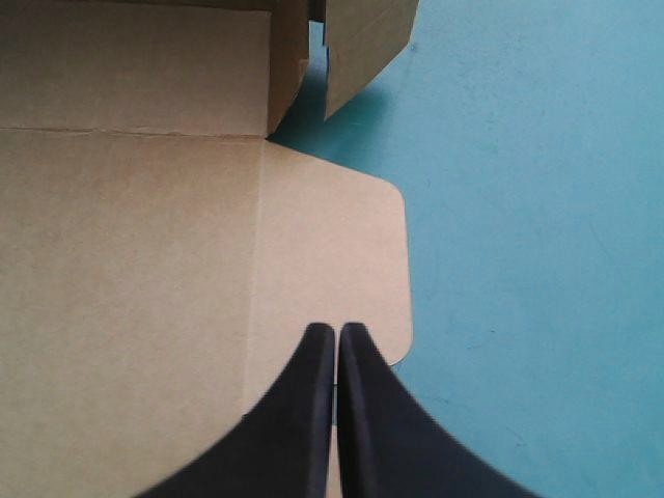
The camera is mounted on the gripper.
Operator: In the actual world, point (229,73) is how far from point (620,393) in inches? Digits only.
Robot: 13.3
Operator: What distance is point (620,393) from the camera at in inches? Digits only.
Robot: 12.2
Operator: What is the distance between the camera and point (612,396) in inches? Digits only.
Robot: 12.2
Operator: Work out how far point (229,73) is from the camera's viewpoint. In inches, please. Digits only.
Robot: 15.1
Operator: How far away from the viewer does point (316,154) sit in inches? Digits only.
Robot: 14.2
